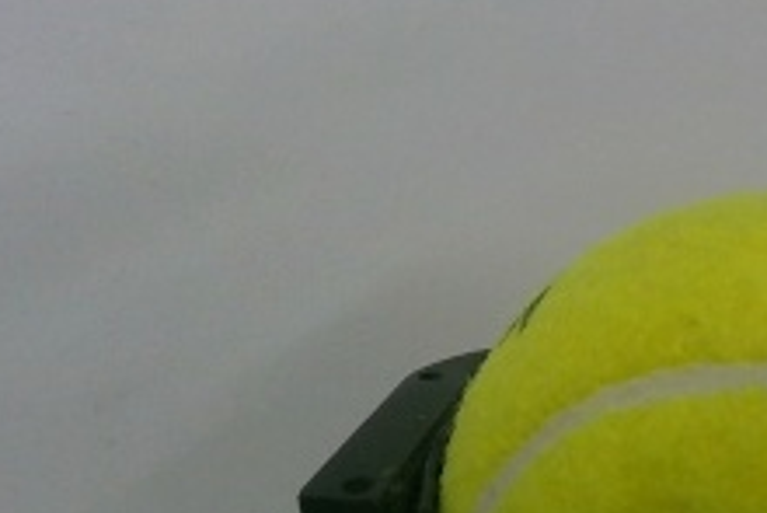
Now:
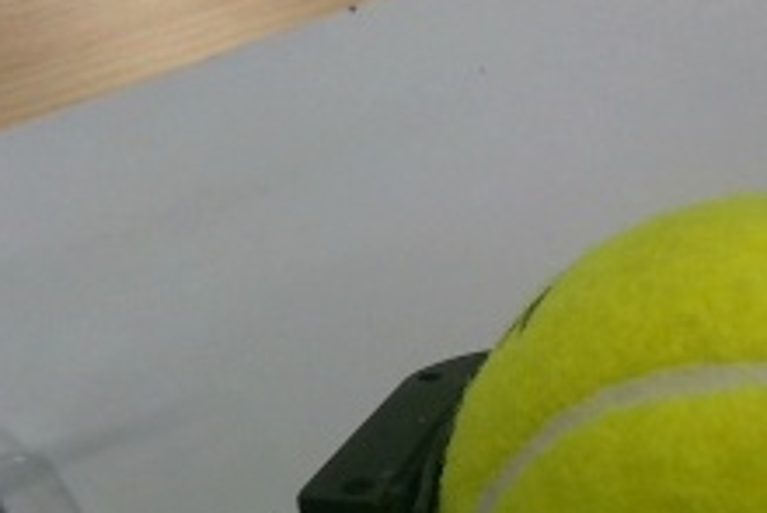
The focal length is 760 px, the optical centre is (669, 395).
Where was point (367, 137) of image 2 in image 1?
out of view
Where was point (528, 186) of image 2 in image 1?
[74, 243]
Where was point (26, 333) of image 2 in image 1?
out of view
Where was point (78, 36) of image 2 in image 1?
out of view
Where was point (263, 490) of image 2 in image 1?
out of view
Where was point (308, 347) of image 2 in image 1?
out of view
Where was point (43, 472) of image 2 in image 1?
out of view
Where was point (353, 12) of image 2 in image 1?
out of view
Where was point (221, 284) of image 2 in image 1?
out of view
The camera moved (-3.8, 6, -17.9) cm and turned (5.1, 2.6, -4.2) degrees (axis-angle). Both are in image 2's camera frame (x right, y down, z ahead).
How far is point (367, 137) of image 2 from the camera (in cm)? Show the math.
Match in image 1: out of view, so can't triangulate
Estimated depth: about 28.0 cm
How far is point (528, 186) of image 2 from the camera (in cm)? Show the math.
Match in image 1: (74, 243)
Lens distortion: too large to triangulate
Estimated depth: about 28.9 cm
